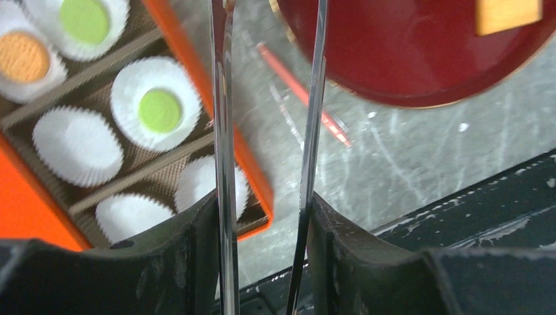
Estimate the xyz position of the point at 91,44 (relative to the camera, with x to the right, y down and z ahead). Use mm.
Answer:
(-187, -115, 282)

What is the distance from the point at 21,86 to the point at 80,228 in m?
0.159

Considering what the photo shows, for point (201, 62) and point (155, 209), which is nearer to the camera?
point (201, 62)

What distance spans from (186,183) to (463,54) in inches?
12.79

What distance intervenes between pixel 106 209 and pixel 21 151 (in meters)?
0.100

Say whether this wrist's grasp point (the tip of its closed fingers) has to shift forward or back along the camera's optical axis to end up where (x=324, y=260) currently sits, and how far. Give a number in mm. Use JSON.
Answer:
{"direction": "back", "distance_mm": 62}

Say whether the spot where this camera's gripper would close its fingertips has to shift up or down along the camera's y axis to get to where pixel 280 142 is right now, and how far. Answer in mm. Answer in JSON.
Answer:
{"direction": "up", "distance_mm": 36}

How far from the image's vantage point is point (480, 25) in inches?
11.01

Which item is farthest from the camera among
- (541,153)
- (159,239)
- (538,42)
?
(541,153)

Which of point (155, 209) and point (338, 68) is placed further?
point (155, 209)

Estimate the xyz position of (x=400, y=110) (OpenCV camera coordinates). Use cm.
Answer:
(13.6, -5.4, 31.3)

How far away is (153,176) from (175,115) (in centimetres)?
7.1

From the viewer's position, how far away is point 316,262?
0.340 ft

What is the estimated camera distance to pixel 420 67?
297mm

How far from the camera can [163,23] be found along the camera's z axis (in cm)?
23.8

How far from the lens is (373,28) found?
0.287m

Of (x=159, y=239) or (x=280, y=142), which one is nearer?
(x=159, y=239)

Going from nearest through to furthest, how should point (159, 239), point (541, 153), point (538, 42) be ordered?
point (159, 239) → point (538, 42) → point (541, 153)

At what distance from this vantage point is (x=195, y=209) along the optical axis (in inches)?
4.30

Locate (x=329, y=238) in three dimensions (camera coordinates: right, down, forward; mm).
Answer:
(15, 23, 83)

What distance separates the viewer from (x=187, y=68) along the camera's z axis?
9.57 inches

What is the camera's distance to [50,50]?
28.1cm

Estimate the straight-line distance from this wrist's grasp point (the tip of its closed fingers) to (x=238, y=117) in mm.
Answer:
182

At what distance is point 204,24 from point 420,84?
23.6cm

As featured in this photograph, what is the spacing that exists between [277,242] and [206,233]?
0.267m

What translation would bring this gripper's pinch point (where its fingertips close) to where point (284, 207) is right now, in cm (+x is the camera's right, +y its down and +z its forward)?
(1.5, 4.1, 19.7)

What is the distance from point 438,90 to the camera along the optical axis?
30.3 cm
